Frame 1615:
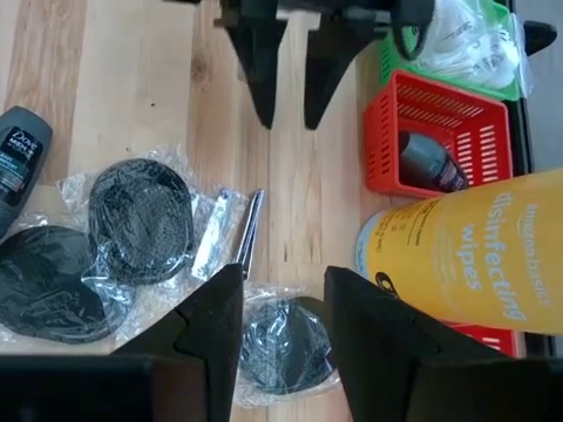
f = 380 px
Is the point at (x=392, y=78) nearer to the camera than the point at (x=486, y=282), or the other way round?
The point at (x=486, y=282)
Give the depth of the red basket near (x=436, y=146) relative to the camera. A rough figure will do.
Around 15 in
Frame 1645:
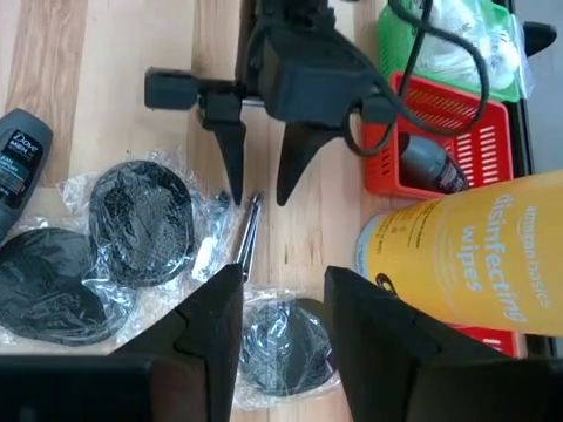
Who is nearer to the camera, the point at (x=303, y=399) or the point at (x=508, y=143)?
The point at (x=303, y=399)
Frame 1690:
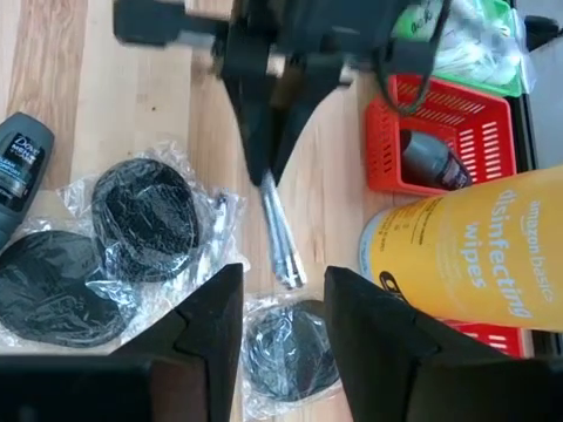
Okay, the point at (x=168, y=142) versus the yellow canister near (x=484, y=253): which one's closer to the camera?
The yellow canister near (x=484, y=253)
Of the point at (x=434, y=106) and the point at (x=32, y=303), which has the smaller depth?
The point at (x=32, y=303)
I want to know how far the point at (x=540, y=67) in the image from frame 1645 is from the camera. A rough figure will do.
Around 86 in
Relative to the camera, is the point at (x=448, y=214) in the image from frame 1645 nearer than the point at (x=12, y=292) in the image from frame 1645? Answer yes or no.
No
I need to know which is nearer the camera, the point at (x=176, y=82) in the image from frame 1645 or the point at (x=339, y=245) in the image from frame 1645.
The point at (x=176, y=82) in the image from frame 1645
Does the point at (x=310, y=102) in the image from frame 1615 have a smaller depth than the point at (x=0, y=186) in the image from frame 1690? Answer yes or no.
No
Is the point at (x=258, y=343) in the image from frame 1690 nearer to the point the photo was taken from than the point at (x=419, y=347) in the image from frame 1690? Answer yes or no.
No
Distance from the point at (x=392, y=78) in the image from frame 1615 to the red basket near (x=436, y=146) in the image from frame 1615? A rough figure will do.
Around 3 in
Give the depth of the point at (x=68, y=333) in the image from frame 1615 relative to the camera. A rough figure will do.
Around 10 in
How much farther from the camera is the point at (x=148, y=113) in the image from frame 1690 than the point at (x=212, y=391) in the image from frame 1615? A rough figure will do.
9 in
